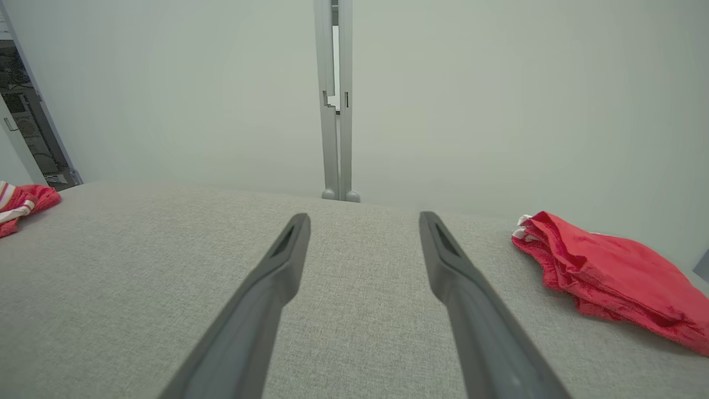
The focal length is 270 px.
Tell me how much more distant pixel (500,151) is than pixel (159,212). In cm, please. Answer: ~22.8 centimeters
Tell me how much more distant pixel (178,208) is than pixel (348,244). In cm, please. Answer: ~8.2 centimeters
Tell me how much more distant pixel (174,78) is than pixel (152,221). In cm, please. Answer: ~34.5 centimeters
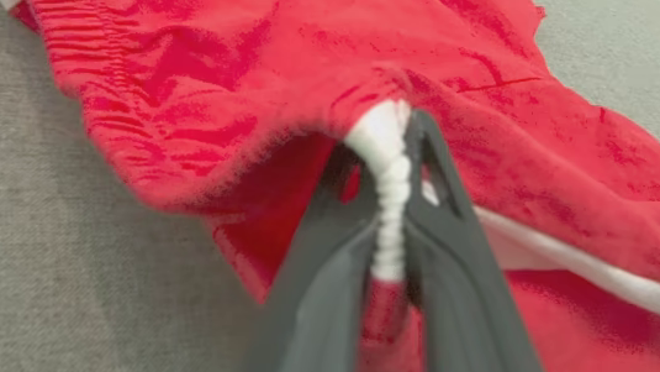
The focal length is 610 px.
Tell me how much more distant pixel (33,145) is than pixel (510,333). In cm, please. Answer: ~10.3 centimeters
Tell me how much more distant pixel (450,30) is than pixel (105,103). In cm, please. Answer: ~13.8 centimeters
